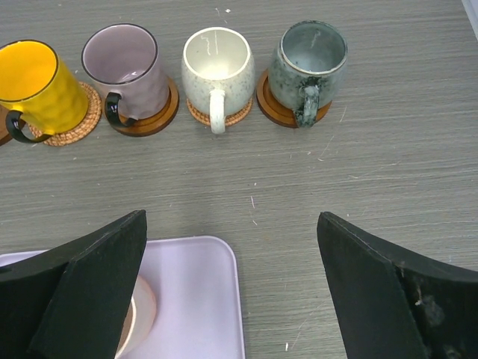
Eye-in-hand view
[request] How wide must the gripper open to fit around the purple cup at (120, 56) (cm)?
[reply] 7.9 cm
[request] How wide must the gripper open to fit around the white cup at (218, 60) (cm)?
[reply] 8.7 cm
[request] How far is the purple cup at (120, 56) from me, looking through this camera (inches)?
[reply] 14.9 in
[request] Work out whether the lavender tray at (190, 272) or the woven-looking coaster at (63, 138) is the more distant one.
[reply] The woven-looking coaster
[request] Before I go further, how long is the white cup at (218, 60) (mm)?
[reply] 128 mm
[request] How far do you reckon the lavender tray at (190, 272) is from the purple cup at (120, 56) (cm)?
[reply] 28.8 cm
